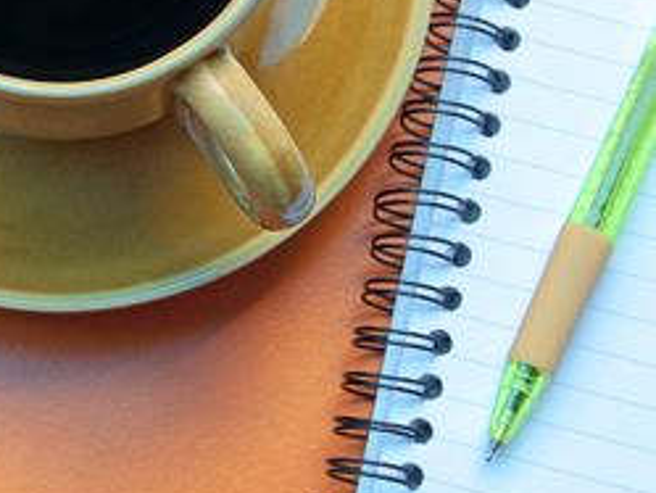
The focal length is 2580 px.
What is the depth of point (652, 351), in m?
0.526
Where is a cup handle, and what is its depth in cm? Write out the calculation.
Position in the image: (246, 141)
Endpoints: (196, 64), (299, 222)
Span in pixels = sqrt((299 - 196)^2 + (222 - 64)^2) = 189 px
Real span ≈ 3.4 cm
Depth = focal length * real span / span in pixels = 2580 * 3.4 / 189 = 46.4 cm
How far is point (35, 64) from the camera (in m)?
0.500
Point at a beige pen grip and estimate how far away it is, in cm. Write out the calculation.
Position in the image: (559, 296)
Endpoints: (530, 362), (591, 228)
Span in pixels = sqrt((591 - 530)^2 + (362 - 228)^2) = 147 px
Real span ≈ 3.0 cm
Depth = focal length * real span / span in pixels = 2580 * 3.0 / 147 = 52.7 cm
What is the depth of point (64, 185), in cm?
52.1
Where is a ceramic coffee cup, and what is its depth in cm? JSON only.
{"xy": [191, 61], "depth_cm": 46.2}
